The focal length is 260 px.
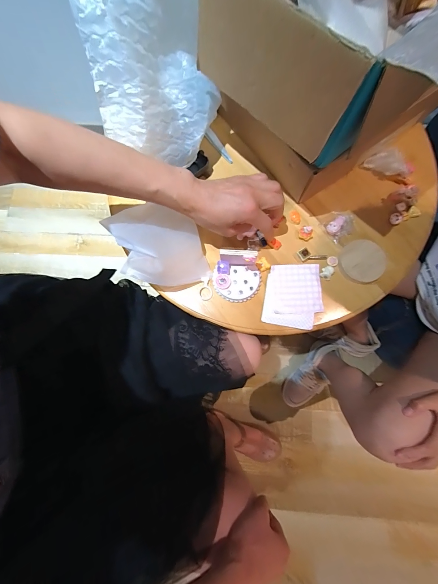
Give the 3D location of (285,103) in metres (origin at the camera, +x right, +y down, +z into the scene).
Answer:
(0.076, -0.217, 0.295)

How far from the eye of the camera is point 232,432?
749 millimetres

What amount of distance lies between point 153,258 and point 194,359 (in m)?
0.165

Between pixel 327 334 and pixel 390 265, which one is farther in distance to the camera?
pixel 327 334

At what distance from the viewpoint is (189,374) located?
40.3 centimetres

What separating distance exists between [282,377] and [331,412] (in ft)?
0.622

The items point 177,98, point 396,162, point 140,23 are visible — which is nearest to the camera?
point 140,23

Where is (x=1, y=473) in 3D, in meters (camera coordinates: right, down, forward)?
(-0.211, 0.176, 0.248)

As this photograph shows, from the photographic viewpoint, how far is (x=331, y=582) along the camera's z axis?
2.458ft

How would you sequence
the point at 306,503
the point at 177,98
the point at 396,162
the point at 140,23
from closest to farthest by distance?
the point at 140,23
the point at 177,98
the point at 396,162
the point at 306,503

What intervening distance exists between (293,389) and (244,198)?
0.680 metres

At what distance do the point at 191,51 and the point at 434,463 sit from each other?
0.724 metres

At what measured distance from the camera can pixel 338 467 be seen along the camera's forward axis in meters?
0.795

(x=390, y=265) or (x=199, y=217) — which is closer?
(x=199, y=217)

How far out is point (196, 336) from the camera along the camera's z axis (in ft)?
1.326

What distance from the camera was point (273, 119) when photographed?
0.316 m

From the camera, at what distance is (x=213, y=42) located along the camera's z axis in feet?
1.014

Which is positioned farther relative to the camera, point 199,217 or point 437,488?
point 437,488

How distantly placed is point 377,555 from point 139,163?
116.8 cm

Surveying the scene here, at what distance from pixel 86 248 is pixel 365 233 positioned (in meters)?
0.946

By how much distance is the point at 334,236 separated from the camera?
1.396ft

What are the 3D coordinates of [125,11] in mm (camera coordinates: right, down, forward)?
(-108, -327, 298)

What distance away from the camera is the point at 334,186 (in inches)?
17.80
